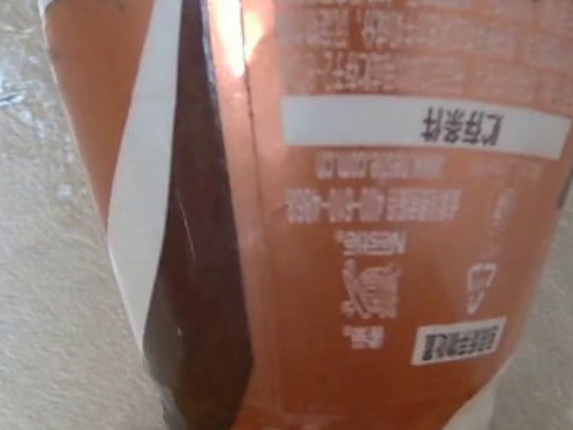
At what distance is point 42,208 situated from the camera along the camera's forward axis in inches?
3.90

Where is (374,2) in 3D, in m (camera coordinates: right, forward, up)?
(0.007, 0.050, 0.016)

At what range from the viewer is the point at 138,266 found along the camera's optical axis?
6.1 cm

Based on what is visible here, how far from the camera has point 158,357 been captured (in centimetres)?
6.3

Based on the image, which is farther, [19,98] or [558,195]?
[19,98]

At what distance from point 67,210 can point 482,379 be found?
0.214ft

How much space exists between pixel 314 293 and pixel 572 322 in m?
0.058

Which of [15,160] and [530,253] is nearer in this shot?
[530,253]

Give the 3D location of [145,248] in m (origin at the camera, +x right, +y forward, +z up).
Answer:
(-0.013, 0.060, -0.003)

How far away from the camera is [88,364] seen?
0.317 ft

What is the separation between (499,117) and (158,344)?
1.46 inches

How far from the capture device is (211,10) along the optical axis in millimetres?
52

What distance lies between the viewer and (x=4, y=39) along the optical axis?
10.2cm

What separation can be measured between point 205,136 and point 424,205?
0.019m

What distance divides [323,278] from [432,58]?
20 millimetres

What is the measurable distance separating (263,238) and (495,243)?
2.1cm

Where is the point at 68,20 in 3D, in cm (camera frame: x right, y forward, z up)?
(-1.9, 6.1, 1.7)

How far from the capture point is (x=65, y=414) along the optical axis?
9.6cm

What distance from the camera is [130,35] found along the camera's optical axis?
0.184 ft

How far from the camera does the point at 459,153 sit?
0.175 feet
